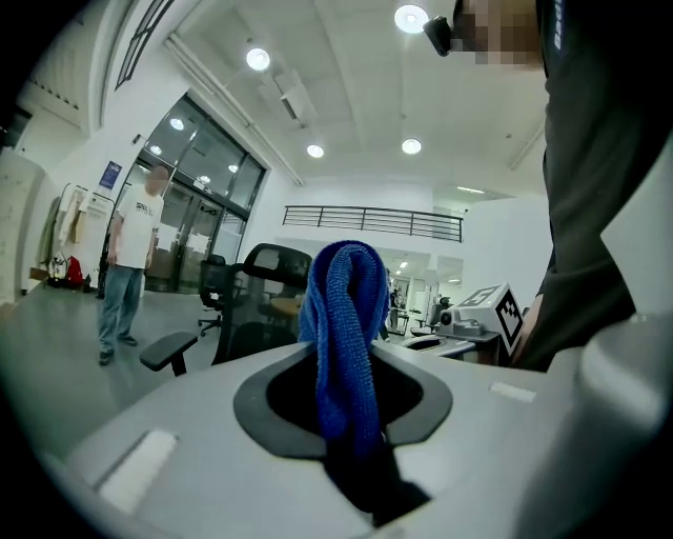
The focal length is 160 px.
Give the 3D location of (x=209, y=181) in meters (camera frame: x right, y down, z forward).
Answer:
(-3.280, -2.100, 3.092)

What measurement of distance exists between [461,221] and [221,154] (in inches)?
271.81

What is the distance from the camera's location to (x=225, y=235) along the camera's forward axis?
3.92 metres

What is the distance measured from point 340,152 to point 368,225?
288.3 cm

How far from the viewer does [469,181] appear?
4061 mm

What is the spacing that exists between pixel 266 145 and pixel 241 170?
1046 mm

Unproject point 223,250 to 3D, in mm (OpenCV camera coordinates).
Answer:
(-3290, -401, 3928)

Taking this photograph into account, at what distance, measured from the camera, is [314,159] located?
5.17 m

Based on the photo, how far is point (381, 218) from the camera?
4.55 metres

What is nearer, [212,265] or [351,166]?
[212,265]

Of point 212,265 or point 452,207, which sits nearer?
point 212,265

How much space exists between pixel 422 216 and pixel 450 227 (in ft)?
2.90

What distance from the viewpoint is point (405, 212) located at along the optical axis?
4.34m

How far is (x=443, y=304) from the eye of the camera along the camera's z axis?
267.9 cm

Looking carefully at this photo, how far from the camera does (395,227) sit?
436.6 cm

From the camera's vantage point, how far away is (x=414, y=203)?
4.36m

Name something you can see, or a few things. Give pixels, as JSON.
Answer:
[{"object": "cloth", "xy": [345, 326]}]

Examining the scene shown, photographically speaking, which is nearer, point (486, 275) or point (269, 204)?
point (486, 275)
